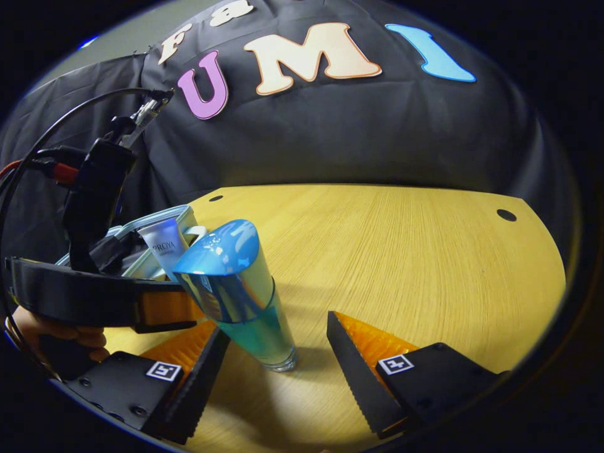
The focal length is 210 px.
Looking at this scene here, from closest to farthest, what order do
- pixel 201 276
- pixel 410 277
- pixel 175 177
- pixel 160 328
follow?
pixel 201 276
pixel 160 328
pixel 410 277
pixel 175 177

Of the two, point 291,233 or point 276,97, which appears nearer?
point 291,233

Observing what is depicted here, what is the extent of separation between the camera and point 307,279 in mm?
251

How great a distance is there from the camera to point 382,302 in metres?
0.195

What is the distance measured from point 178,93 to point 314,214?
0.879 metres

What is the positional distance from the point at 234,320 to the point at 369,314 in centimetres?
15.3

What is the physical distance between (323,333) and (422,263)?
0.165 m

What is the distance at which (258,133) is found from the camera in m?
0.594

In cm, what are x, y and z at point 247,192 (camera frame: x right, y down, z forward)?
(-18.8, -13.8, 68.5)

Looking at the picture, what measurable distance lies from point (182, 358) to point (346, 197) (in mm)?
473

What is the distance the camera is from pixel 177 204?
40.54 inches

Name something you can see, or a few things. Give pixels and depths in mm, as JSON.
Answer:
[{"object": "tube", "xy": [166, 242], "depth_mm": 177}, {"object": "wooden table", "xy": [408, 251], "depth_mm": 262}, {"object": "suitcase", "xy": [156, 217], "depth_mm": 401}]

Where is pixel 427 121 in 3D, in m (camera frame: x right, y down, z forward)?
(0.328, -0.297, 0.371)

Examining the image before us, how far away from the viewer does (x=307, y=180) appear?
63.3cm

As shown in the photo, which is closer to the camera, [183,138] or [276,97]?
[276,97]

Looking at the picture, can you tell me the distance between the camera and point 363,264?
25.9 centimetres

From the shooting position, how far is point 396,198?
16.96 inches

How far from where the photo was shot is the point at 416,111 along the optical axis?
1.209 ft
